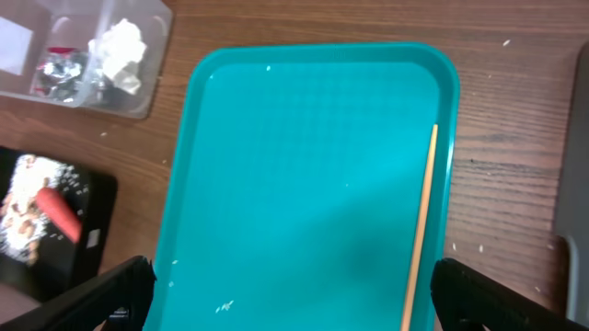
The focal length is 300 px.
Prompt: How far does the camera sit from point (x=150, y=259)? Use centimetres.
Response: ~38.2 cm

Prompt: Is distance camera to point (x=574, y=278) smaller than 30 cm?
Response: yes

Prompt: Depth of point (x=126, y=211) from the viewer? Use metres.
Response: ~0.408 m

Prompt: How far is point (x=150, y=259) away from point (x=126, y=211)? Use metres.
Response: ~0.078 m

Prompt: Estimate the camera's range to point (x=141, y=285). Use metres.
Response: ~0.088 m

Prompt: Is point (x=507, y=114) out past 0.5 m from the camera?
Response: no

